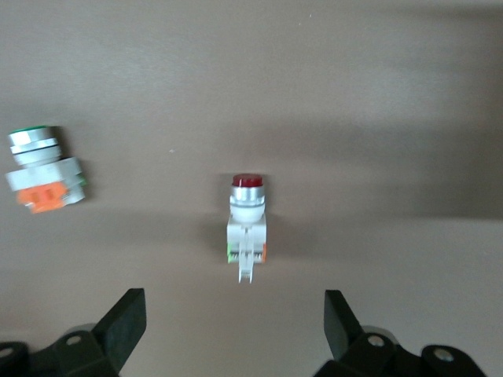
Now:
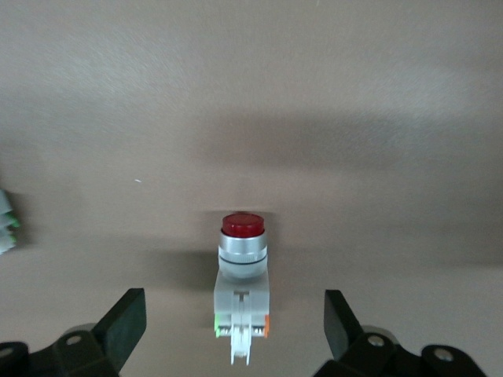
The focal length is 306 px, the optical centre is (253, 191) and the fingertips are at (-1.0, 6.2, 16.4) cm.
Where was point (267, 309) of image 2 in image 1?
[265, 239]
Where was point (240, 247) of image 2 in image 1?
[245, 195]
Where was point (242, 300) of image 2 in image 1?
[246, 232]
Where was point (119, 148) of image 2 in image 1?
[158, 127]
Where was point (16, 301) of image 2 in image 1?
[79, 242]
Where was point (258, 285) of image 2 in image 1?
[258, 222]
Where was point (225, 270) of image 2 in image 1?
[234, 211]
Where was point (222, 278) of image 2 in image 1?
[233, 218]
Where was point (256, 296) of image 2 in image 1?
[257, 229]
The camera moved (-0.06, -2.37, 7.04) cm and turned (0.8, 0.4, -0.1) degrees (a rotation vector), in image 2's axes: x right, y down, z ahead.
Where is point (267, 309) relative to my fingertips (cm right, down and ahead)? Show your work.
Match in image 1: (265, 239)
Lens distortion: small
Without the rotation = (265, 239) rotated by (-0.8, -0.4, 0.1) degrees = (263, 243)
Shift in y = 243 - 309 = -66 px
Pixels from centre = 243 - 191 = 52 px
Depth = (focal length * move down - pixels from centre * move ahead) / shift = (306 * (-2.37) - 52 * 7.04) / (-66) = (-725.22 - 366.08) / (-66) = -1091.3 / (-66) = 16.5 cm
Right of the camera = (x - centre x) * depth / focal length = (267 - 253) * 16.5 / 306 = 0.8 cm
Down from the camera = (y - centre y) * depth / focal length = (309 - 191) * 16.5 / 306 = 6.4 cm
From the fingertips = (right, down, depth) - fingertips = (0.8, 6.4, 16.5) - (-1.0, 6.2, 16.4) = (1.8, 0.2, 0.1) cm
Would the fingertips close on that exact spot? yes
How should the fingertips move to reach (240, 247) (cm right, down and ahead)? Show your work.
Match in image 1: (245, 195)
Lens distortion: small
Without the rotation = (245, 195) rotated by (-0.8, -0.4, 0.1) degrees = (243, 199)
Shift in y = 199 - 247 = -48 px
Pixels from centre = 199 - 191 = 8 px
Depth = (focal length * move down - pixels from centre * move ahead) / shift = (306 * (-2.37) - 8 * 7.04) / (-48) = (-725.22 - 56.32) / (-48) = -781.54 / (-48) = 16.3 cm
Right of the camera = (x - centre x) * depth / focal length = (240 - 253) * 16.3 / 306 = -0.7 cm
Down from the camera = (y - centre y) * depth / focal length = (247 - 191) * 16.3 / 306 = 3.0 cm
From the fingertips = (right, down, depth) - fingertips = (-0.7, 3.0, 16.3) - (-1.0, 6.2, 16.4) = (0.3, -3.2, -0.1) cm
Would the fingertips close on that exact spot? no
